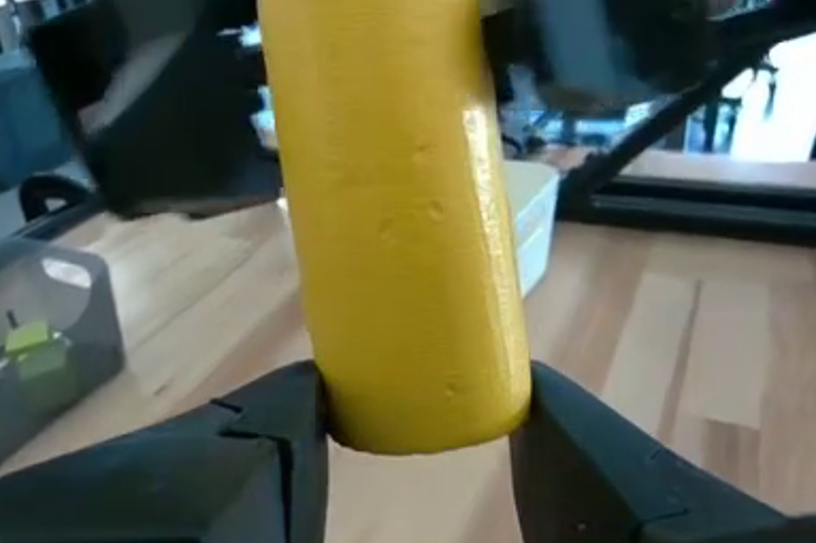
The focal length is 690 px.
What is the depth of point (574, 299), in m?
0.523
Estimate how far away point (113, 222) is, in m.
0.757
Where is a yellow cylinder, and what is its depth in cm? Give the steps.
Location: (378, 73)
Edge pixels: (292, 215), (501, 184)
Size in pixels = sqrt((501 - 292)^2 + (215 - 184)^2) = 211 px
Physical size: about 3.0 cm
Distance = focal length * physical size / size in pixels = 690 * 3.0 / 211 = 9.8 cm
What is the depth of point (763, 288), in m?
0.507
